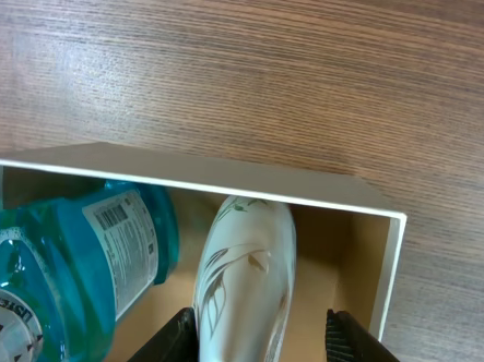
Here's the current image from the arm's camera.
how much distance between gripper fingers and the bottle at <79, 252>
About 9 centimeters
